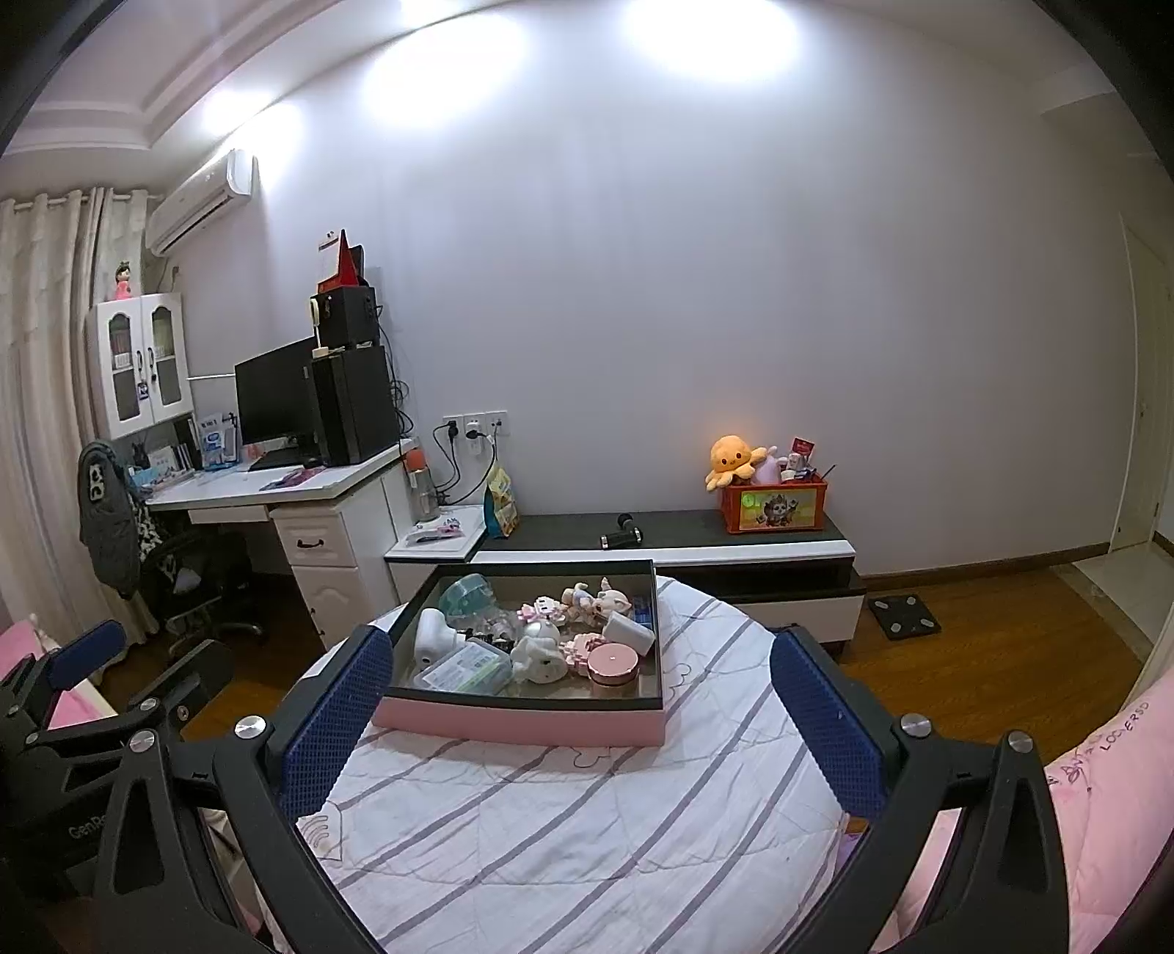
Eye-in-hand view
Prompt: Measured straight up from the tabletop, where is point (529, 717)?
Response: Roughly 3.7 cm.

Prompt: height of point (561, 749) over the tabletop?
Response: Roughly 0.0 cm.

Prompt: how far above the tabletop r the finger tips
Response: Roughly 23.9 cm.

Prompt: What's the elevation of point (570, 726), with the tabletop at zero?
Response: Roughly 2.7 cm.

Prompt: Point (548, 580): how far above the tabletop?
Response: Roughly 3.7 cm.

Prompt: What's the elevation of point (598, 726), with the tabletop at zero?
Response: Roughly 2.6 cm.

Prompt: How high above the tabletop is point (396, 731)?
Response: Roughly 0.0 cm.

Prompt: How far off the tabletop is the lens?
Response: Roughly 31.8 cm.

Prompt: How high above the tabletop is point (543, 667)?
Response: Roughly 2.8 cm.

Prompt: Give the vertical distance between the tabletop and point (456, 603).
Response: Roughly 4.7 cm.

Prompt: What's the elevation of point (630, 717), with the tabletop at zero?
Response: Roughly 3.7 cm.

